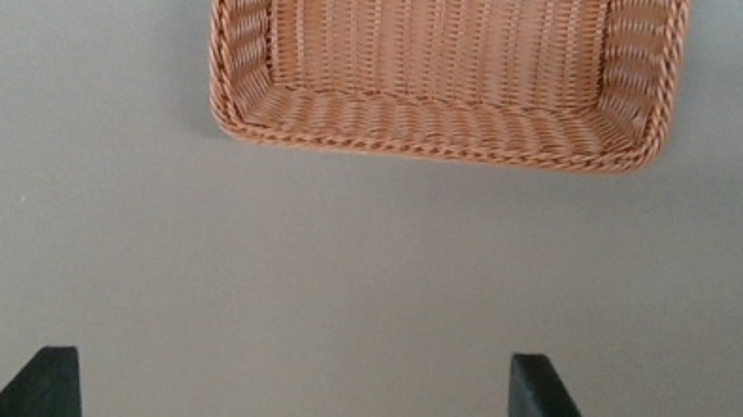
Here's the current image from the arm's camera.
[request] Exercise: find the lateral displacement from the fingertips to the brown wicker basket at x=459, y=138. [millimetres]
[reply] 101 right
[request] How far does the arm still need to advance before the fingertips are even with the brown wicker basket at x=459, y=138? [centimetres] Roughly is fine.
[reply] 41
